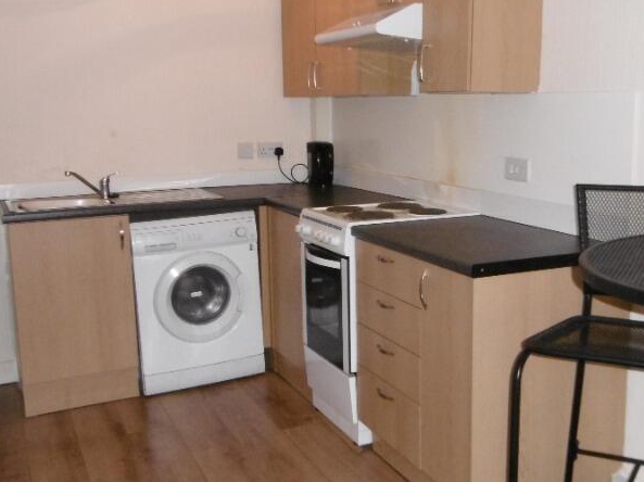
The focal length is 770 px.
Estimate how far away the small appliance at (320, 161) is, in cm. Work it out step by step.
Opposite edges: (320, 140), (320, 188)
True span ≈ 27.1 cm
Span in pixels = 188 - 140 = 48 px
Distance from the camera = focal length × true span / span in pixels = 770 × 27.1 / 48 = 434.7 cm
